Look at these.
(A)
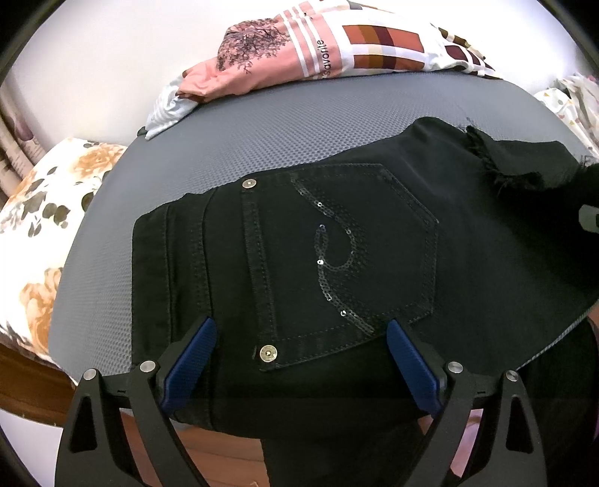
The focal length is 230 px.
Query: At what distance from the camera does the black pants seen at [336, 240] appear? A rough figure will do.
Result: Depth: 136mm.
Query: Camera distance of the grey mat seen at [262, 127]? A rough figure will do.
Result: It's roughly 281mm from the lens.
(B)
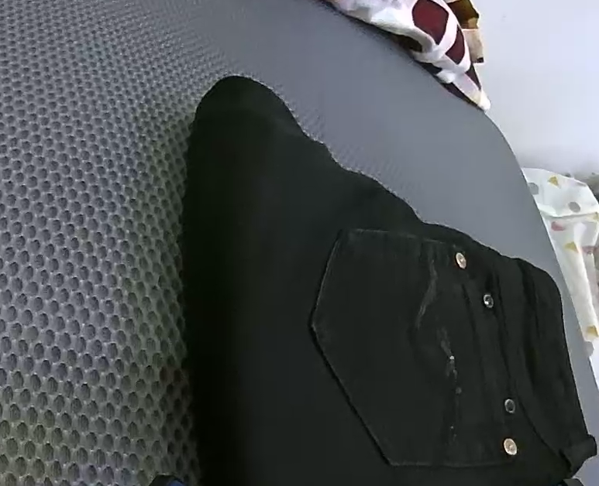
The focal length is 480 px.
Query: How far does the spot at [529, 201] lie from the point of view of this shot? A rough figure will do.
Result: Roughly 642mm from the viewpoint.
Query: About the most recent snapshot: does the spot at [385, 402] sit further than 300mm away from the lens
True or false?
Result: false
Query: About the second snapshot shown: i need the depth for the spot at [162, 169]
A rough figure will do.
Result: About 210mm from the camera.
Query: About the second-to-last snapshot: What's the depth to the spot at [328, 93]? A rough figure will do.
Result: 307mm from the camera.
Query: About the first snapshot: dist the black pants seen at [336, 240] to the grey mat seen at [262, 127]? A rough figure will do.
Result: I get 233mm.
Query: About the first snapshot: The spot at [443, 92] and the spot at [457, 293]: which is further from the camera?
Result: the spot at [443, 92]
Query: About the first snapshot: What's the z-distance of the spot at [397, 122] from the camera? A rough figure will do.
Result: Estimated at 230mm.
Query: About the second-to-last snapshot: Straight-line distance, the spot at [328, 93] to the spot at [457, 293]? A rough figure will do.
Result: They're about 345mm apart.
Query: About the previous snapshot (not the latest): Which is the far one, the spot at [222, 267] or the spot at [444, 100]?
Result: The spot at [444, 100] sits farther back.
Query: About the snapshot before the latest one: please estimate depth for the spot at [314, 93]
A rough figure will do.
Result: Somewhere near 315mm.
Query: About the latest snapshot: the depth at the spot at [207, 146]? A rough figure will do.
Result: Around 196mm.
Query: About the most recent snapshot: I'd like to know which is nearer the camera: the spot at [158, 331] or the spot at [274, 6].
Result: The spot at [158, 331].
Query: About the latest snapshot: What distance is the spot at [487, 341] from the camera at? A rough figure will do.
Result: 235mm or so.
